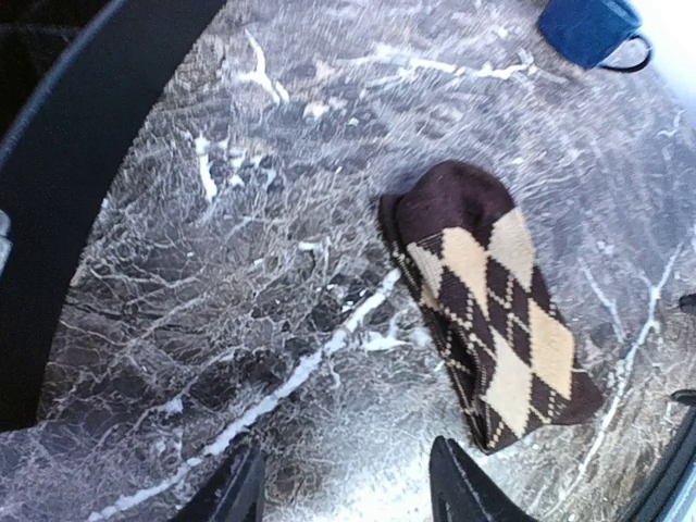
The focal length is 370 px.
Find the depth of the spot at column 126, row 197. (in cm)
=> About 16.2 centimetres
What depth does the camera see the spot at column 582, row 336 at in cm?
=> About 19.6 centimetres
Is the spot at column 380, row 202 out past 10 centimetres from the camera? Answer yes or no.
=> Yes
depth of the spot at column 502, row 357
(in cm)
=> About 16.2 centimetres
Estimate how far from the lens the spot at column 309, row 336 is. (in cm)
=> About 16.2 centimetres
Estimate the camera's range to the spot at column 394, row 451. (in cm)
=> About 15.4 centimetres
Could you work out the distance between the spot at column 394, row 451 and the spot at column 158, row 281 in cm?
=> About 13.1 centimetres
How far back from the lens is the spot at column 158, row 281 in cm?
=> About 15.4 centimetres
